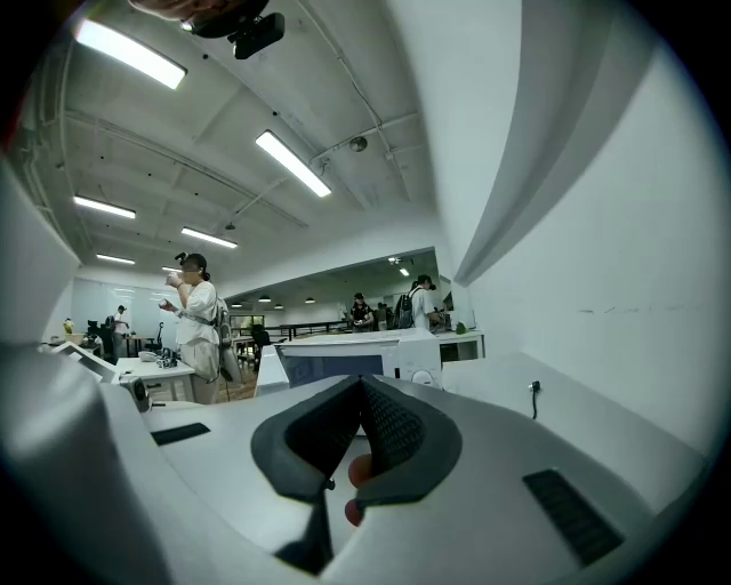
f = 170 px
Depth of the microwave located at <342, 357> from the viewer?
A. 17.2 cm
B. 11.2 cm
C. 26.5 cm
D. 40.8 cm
D
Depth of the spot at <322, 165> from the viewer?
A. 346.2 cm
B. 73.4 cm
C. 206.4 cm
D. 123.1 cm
C
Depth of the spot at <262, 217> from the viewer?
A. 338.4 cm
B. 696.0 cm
A
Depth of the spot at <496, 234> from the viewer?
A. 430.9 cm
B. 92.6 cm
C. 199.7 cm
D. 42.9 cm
B
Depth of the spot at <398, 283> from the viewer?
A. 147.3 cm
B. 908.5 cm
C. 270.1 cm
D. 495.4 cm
D
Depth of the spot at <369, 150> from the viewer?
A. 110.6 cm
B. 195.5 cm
B
